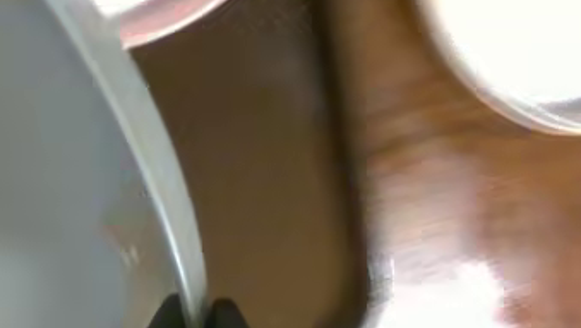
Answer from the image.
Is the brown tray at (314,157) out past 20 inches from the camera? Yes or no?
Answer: No.
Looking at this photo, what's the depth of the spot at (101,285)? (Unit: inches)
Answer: 4.6 inches, roughly.
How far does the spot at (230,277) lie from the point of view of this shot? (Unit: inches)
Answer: 10.2 inches, roughly.
